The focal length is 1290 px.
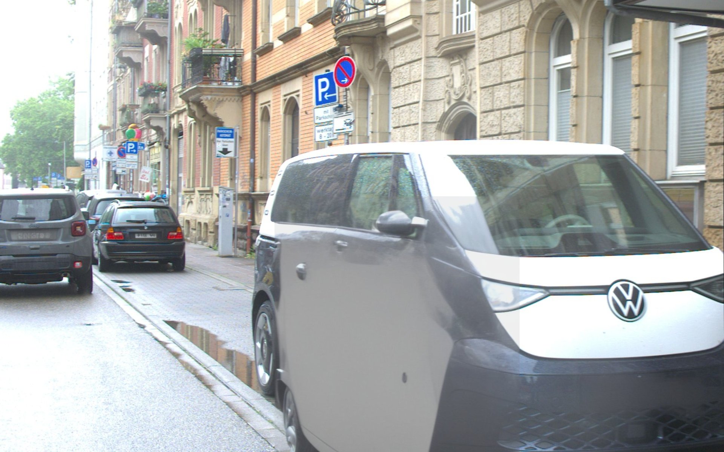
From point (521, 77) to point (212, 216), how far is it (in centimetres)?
2388

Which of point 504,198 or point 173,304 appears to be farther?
point 173,304

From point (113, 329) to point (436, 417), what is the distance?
8.79m

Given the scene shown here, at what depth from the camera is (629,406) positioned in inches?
251

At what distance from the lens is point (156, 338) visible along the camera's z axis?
13.9 m

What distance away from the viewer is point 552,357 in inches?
252

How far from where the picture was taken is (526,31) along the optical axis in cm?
1554

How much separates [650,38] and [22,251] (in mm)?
10486

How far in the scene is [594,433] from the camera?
6.42 meters

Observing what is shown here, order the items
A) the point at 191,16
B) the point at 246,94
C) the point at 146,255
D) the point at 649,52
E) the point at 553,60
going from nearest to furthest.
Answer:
the point at 649,52 → the point at 553,60 → the point at 146,255 → the point at 246,94 → the point at 191,16

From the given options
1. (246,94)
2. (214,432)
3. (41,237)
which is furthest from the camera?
(246,94)

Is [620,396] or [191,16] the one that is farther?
[191,16]

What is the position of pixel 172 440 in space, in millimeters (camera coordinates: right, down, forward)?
(-1213, 1417, 8396)

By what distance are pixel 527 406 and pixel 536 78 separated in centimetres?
929

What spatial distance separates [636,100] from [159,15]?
3635 cm

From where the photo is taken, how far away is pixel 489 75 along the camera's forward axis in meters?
16.7

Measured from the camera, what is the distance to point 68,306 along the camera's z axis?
59.1 ft

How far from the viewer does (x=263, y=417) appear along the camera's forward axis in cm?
906

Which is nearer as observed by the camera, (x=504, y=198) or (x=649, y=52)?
(x=504, y=198)

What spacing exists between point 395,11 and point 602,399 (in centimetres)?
1518

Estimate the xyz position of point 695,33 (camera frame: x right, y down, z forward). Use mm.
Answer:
(3194, -1775, 12268)

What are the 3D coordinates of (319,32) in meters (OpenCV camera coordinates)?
(-0.82, -3.82, 26.27)

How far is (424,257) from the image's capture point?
696cm
